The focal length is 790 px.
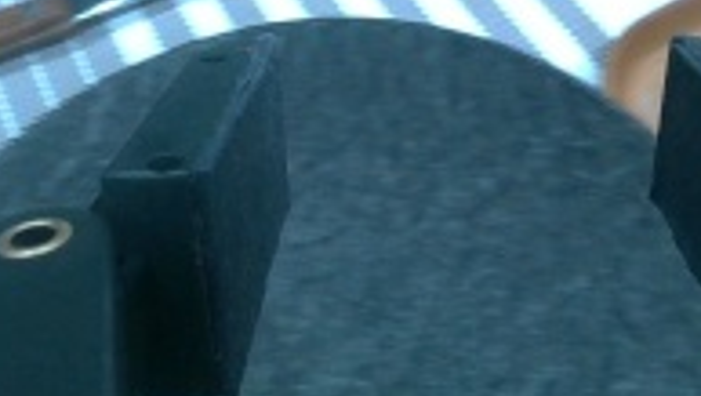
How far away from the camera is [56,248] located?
0.255 ft

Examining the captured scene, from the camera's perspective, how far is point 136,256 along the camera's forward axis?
84 millimetres

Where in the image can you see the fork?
(52, 16)

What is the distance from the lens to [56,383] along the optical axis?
0.06m

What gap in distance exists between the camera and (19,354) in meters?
0.07

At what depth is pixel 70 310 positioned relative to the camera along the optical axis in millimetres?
70

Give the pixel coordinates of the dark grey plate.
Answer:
[463,350]

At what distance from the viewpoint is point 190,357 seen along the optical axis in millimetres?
89

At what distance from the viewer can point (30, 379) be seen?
0.208 ft
